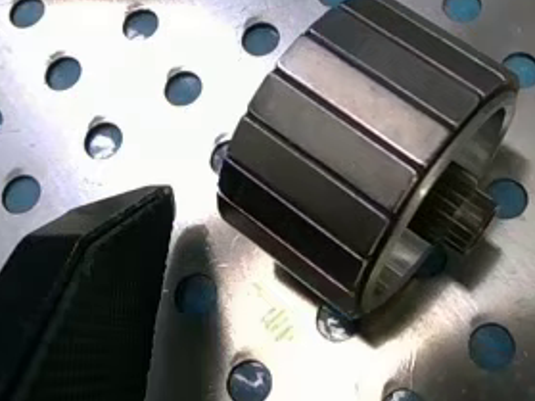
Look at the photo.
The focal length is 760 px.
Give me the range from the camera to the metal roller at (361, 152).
It's roughly 8.4cm from the lens.
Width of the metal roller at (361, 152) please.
Around 3.2cm, I'd say.
